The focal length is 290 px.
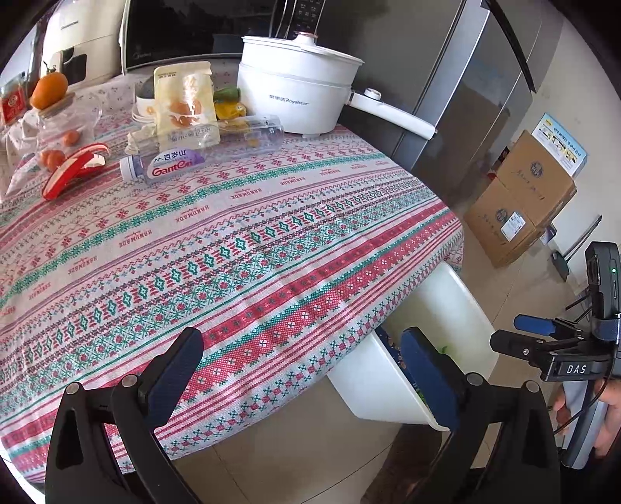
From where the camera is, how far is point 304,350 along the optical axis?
0.616ft

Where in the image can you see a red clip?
(74, 169)

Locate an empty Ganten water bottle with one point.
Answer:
[163,165]

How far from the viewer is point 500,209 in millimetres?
821

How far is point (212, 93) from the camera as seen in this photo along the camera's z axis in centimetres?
28.3

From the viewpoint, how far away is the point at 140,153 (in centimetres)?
21.5

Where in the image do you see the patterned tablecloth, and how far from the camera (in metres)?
[233,240], 0.236 metres

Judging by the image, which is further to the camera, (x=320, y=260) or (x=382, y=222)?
(x=382, y=222)

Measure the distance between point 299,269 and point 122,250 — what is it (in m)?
0.190

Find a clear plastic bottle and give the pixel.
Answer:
(252, 130)

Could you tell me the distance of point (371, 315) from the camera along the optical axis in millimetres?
219

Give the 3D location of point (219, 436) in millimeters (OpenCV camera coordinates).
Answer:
(-67, 139, 145)

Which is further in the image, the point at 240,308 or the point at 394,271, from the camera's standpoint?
the point at 394,271

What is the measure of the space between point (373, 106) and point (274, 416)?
0.656 m

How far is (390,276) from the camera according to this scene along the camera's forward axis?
0.834 ft

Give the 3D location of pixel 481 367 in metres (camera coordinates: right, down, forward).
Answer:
(0.306, 0.183, 0.299)

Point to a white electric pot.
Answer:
(299, 97)

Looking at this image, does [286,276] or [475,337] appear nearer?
[286,276]

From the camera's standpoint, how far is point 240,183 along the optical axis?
292 mm

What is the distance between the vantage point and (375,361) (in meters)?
0.279

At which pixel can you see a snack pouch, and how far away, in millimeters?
[186, 105], 271 millimeters

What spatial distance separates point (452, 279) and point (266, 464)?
1.638 ft

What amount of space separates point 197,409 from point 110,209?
25.1cm
